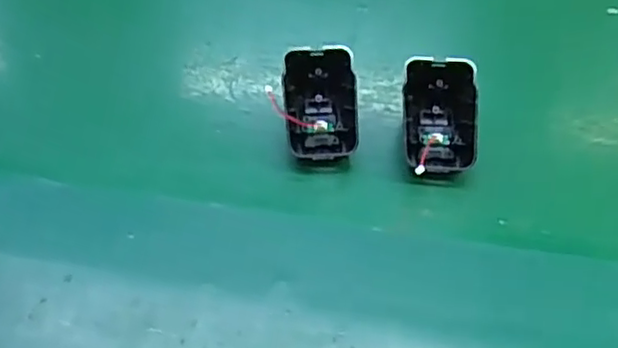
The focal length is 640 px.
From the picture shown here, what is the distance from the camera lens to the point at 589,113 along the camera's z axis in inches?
38.84

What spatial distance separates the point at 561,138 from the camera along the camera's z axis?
101.5 cm

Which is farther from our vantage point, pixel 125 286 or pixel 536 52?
pixel 536 52

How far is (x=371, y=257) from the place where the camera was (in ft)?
1.143

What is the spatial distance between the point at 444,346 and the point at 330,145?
138mm

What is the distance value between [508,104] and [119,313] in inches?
33.02

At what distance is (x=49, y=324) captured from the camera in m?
0.323

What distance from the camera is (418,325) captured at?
32.6 centimetres

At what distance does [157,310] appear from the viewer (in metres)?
0.327

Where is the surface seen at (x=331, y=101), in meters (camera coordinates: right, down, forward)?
(0.014, -0.046, 0.404)

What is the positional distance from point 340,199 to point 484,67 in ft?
2.367

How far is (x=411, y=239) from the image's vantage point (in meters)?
0.357

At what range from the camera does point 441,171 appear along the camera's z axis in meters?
0.382

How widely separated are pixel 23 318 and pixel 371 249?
0.605 feet

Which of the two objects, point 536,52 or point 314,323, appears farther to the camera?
point 536,52

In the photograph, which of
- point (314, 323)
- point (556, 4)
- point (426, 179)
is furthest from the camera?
point (556, 4)

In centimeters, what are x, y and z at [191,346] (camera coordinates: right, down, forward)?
(-5.8, 8.5, 31.6)

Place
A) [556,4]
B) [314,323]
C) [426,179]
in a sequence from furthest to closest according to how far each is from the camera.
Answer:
[556,4], [426,179], [314,323]

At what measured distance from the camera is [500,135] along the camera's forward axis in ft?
3.467

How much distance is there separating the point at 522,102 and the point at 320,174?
28.57 inches

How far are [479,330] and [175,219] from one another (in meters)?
0.174

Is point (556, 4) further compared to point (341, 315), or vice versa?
point (556, 4)

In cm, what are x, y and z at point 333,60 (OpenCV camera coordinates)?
(1.5, -7.1, 39.8)
